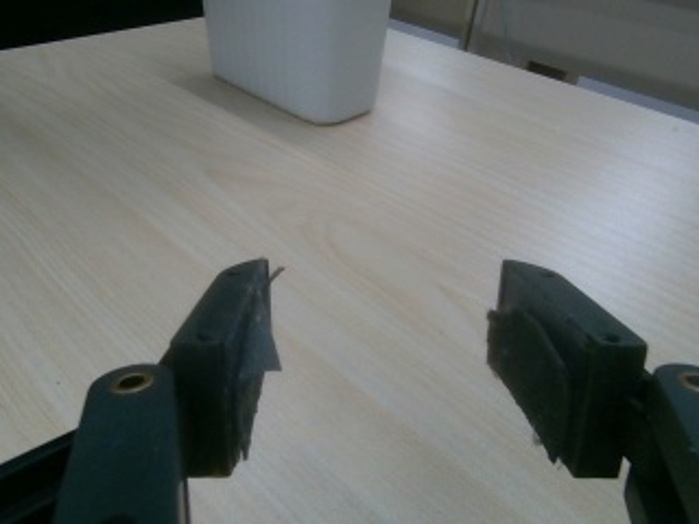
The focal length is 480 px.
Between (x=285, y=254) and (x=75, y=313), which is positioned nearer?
(x=75, y=313)

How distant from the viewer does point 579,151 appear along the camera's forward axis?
34.7 centimetres

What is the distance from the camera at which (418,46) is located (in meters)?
0.50

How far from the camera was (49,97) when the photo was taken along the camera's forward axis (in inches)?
13.34

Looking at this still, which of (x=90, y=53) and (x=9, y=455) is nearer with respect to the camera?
(x=9, y=455)

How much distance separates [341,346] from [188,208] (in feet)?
0.40

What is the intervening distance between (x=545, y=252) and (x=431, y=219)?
0.203 ft

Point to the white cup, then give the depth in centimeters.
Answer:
(300, 55), 31.3 centimeters

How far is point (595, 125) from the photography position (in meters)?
0.39

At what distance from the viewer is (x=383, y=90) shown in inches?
15.86

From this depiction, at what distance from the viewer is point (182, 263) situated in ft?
0.73

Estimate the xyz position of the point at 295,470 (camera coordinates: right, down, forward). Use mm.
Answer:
(-17, 68, 153)

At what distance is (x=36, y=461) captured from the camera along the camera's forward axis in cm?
6.1

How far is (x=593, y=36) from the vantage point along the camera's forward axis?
1400 millimetres

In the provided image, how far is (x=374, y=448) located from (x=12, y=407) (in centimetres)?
12.5

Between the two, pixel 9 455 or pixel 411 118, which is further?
pixel 411 118

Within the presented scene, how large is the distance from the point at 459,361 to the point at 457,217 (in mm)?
102

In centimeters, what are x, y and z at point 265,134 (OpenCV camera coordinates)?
(-5.8, -8.8, 32.5)
